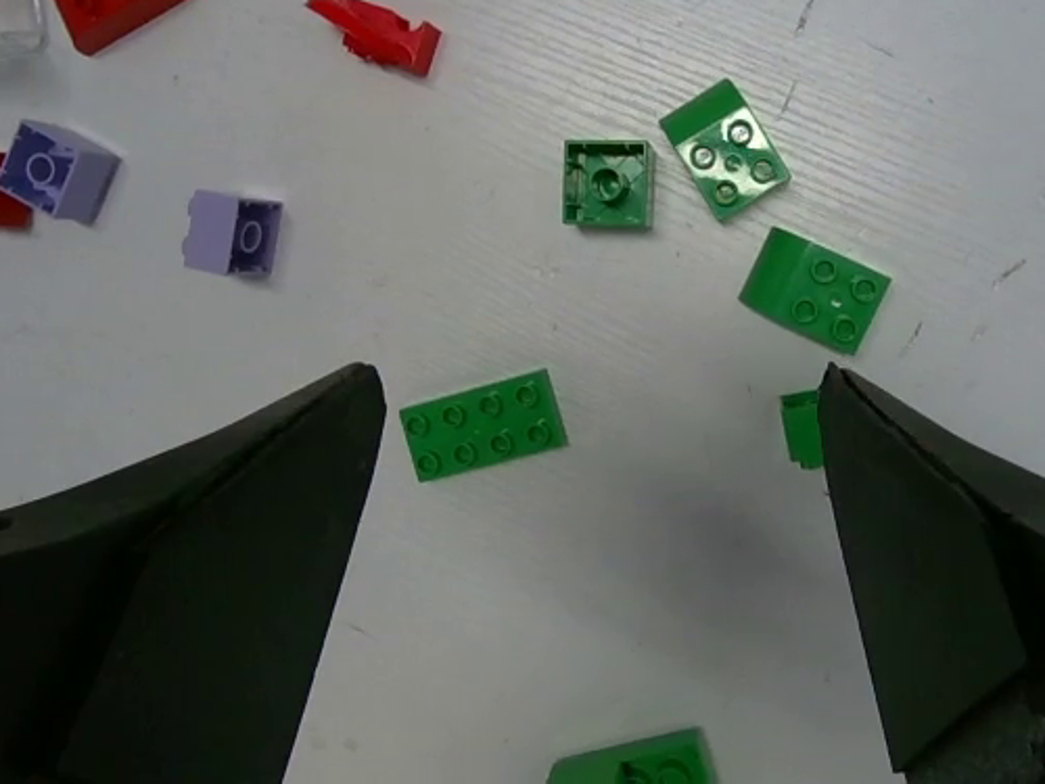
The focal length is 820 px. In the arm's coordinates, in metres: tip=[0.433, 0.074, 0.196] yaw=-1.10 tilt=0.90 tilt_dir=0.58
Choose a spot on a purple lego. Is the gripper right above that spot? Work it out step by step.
Purple lego: at (59, 172)
Spot straight below the gripper: (679, 336)
Gap right in the image ≈ -0.262 m
Gap up in the image ≈ 0.067 m
Image right, in the arm's axes = (cos(yaw), sin(yaw)) = (cos(-1.10), sin(-1.10)) = (0.454, -0.891)
Image up, in the arm's axes = (-sin(yaw), cos(yaw)) = (0.891, 0.454)
Move = gap right × image right + gap up × image up = -0.262 × (0.454, -0.891) + 0.067 × (0.891, 0.454) = (-0.059, 0.264) m
Goal = tip + move = (0.433, 0.074) + (-0.059, 0.264) = (0.374, 0.338) m
Length of the move = √((-0.059)² + 0.264²) = 0.271 m
Lined up (within 0.02 m)? 0.271 ≥ 0.02, so no
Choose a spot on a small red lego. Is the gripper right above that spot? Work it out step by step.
Small red lego: at (379, 36)
Spot straight below the gripper: (679, 336)
Gap right in the image ≈ -0.118 m
Gap up in the image ≈ 0.117 m
Image right, in the arm's axes = (cos(yaw), sin(yaw)) = (cos(-1.10), sin(-1.10)) = (0.454, -0.891)
Image up, in the arm's axes = (-sin(yaw), cos(yaw)) = (0.891, 0.454)
Move = gap right × image right + gap up × image up = -0.118 × (0.454, -0.891) + 0.117 × (0.891, 0.454) = (0.051, 0.158) m
Goal = tip + move = (0.433, 0.074) + (0.051, 0.158) = (0.484, 0.232) m
Length of the move = √(0.051² + 0.158²) = 0.166 m
Lined up (within 0.02 m)? 0.166 ≥ 0.02, so no
